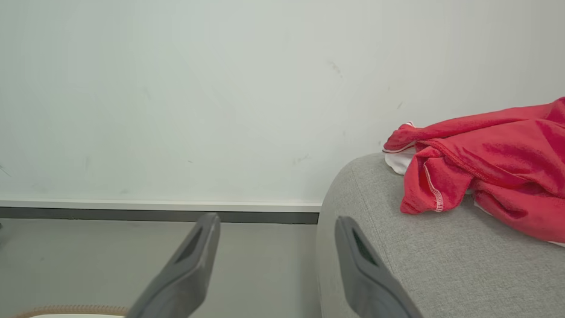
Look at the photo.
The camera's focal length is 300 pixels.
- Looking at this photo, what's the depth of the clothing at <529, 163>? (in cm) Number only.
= 27.8
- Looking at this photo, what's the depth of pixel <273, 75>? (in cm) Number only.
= 68.5
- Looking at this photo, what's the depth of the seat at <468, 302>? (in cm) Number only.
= 22.1
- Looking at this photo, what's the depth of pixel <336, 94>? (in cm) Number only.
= 69.9
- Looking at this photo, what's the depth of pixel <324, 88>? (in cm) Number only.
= 69.4
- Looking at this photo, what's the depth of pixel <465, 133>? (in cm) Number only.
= 34.4
